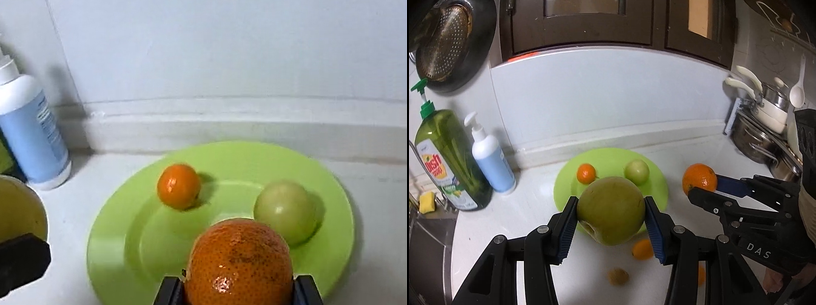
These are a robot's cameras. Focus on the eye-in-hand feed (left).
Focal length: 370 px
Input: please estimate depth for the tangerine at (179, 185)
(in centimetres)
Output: 31.3 cm
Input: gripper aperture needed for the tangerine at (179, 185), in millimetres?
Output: 39 mm
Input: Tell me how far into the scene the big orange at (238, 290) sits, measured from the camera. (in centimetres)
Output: 10.3 cm
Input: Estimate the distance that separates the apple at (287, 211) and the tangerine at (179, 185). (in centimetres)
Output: 9.8 cm
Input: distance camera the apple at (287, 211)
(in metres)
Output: 0.268 m
